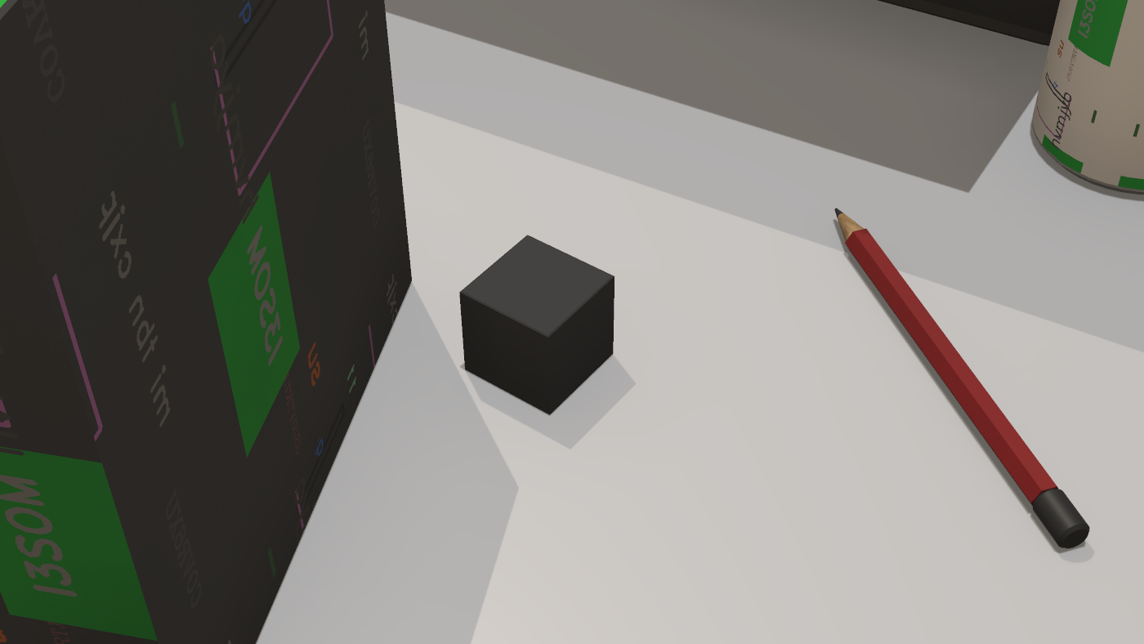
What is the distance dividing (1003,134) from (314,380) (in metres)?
0.271

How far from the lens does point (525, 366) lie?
1.442ft

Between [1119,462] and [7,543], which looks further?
[1119,462]

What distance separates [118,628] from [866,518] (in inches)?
7.76

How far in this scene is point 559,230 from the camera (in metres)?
0.507

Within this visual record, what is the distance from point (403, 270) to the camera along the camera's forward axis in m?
0.477

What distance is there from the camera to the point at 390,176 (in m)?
0.449

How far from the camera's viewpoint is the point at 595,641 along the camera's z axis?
0.389 meters

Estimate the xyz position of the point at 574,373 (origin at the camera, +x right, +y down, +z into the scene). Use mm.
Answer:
(1, 15, 448)

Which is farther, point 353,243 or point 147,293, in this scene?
point 353,243

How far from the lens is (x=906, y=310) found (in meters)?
0.467

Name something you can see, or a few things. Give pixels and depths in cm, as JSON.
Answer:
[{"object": "pencil", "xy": [967, 390], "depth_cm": 44.1}]

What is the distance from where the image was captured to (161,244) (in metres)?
0.301

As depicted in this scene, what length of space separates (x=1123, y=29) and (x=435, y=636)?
0.281 m

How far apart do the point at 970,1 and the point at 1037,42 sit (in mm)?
31

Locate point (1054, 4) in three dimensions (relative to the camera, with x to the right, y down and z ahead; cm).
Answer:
(17.3, -11.4, 55.7)

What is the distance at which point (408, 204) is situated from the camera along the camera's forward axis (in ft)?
1.698

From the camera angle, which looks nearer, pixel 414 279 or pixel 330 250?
pixel 330 250
